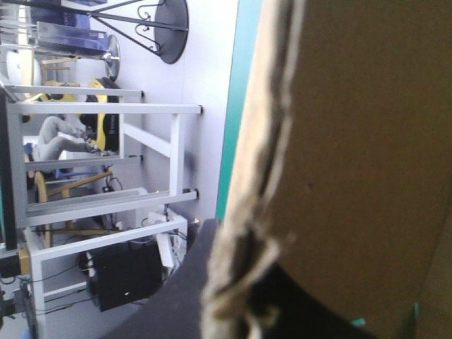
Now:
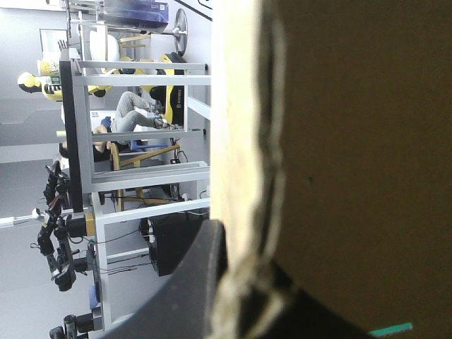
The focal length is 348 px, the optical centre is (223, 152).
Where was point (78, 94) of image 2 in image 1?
[13, 122]
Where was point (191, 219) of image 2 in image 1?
[134, 249]
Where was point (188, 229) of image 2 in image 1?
[132, 259]
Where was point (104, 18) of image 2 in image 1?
[38, 43]
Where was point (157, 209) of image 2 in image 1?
[99, 240]
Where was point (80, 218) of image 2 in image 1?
[12, 256]
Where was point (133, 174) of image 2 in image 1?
[69, 205]
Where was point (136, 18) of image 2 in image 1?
[73, 44]
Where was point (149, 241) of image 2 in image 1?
[88, 275]
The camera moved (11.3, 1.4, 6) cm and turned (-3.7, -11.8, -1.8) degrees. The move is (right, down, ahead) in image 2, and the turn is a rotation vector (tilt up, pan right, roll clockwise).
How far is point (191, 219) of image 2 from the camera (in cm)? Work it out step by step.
Match in image 1: (134, 249)
Lens distortion: small
Without the rotation = (134, 249) rotated by (3.7, 11.8, 1.8) degrees = (206, 221)
Disparity in x = 206 - 191 = 15 px
Pixels from centre = 206 - 223 = -17 px
Depth = (focal length * move right - pixels from centre * move ahead) / disparity = (348 * 11.3 - (-17) * 6) / 15 = (3932.4 - (-102)) / 15 = 4034.4 / 15 = 269.0 cm
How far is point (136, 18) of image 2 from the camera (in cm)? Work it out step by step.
Match in image 1: (73, 44)
Lens distortion: small
Without the rotation = (73, 44) rotated by (3.7, 11.8, 1.8) degrees = (153, 23)
Disparity in x = 153 - 136 = 17 px
Pixels from centre = 153 - 223 = -70 px
Depth = (focal length * move right - pixels from centre * move ahead) / disparity = (348 * 11.3 - (-70) * 6) / 17 = (3932.4 - (-420)) / 17 = 4352.4 / 17 = 256.0 cm
